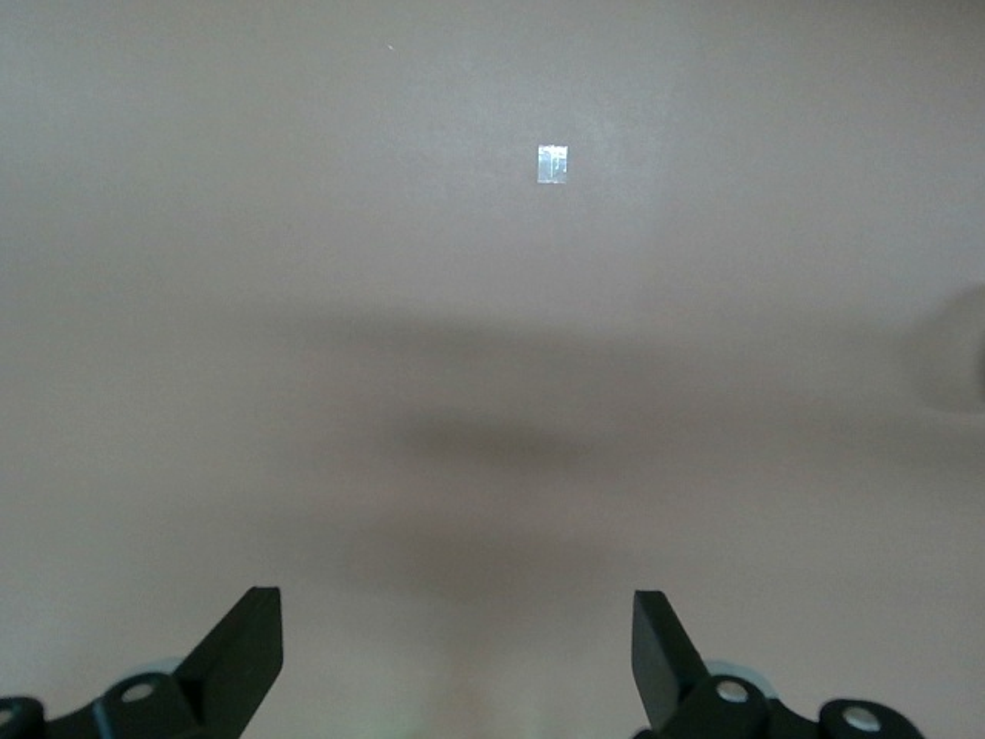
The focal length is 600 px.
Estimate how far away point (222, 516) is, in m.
0.604
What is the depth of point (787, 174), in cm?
49.7
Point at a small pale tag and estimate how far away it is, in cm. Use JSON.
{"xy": [554, 163], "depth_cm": 50.1}
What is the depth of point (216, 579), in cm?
62.3
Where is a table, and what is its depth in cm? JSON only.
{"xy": [456, 616], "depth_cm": 61.7}
